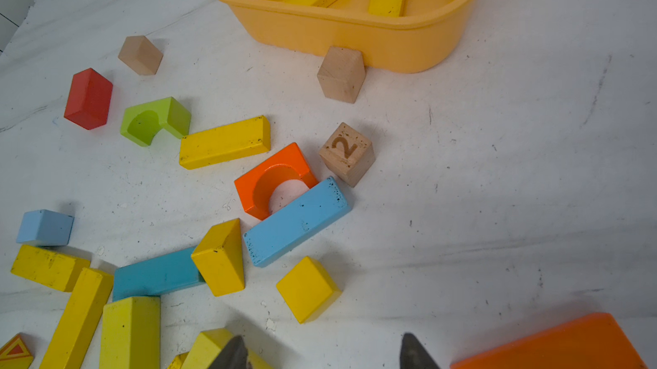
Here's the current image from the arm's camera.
> To reach the blue bar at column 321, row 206 in this image, which way should the yellow cube at column 308, row 288 go vertically?
a: down b: up
b: up
> In the photo, is the yellow cube at column 308, row 288 further right or further left than the yellow block at column 71, row 340?
a: left b: right
b: right
> To put the blue bar where the yellow block at column 71, row 340 is, should it go right or left in the photo?
a: right b: left
b: left
> With a forward move of 0.07 metres, do the fingertips end up beyond where they'd be level with the yellow block at column 71, row 340?
a: Yes b: No
b: No
> do the fingertips undershoot the yellow cube at column 308, row 288 when the gripper goes 0.06 metres forward?
a: No b: Yes
b: Yes
> Would the fingertips undershoot the level of the blue bar were the gripper moved 0.24 metres forward along its axis?
a: Yes b: No
b: No
